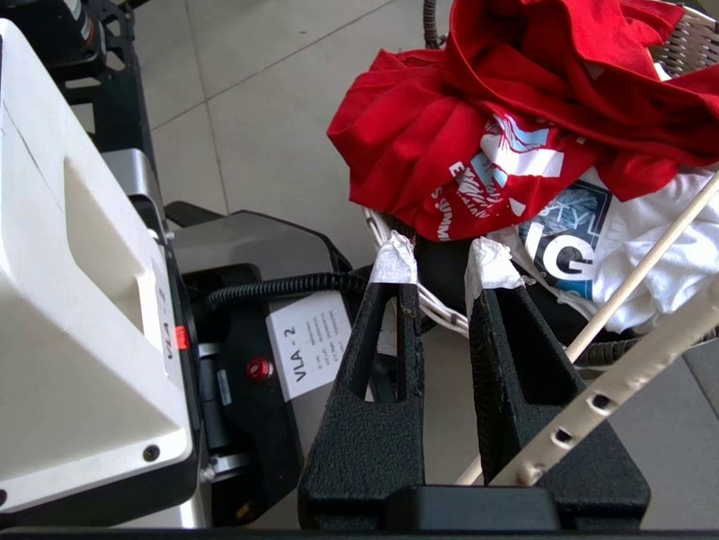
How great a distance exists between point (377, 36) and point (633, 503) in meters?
1.055

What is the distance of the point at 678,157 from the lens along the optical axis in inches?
12.53

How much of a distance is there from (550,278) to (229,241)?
420mm

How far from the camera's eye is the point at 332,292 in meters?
0.554

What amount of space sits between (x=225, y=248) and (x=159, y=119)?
673 millimetres

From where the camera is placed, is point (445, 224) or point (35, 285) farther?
point (445, 224)

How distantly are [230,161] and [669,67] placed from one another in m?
0.824

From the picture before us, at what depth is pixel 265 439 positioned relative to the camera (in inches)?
21.56

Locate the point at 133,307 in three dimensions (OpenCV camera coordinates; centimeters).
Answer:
(-18.1, 3.1, 41.0)

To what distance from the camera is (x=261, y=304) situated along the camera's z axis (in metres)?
0.595

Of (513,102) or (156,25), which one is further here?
(156,25)

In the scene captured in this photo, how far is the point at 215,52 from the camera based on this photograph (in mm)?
1163

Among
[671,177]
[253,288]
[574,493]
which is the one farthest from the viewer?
[253,288]

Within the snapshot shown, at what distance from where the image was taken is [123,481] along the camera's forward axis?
375mm

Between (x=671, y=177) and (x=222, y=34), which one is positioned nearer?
(x=671, y=177)

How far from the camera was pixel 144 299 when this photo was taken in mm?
407

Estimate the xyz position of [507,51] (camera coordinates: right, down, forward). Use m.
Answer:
(0.125, -0.185, 0.406)

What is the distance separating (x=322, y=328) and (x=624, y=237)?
31.7cm

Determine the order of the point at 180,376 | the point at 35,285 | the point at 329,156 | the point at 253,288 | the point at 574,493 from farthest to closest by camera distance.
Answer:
the point at 329,156 > the point at 253,288 > the point at 180,376 > the point at 35,285 > the point at 574,493

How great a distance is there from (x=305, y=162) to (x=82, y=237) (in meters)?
0.649

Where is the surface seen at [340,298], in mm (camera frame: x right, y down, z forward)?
(-21, 31, 549)

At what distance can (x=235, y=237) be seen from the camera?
25.44 inches

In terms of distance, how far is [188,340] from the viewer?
49.7 cm
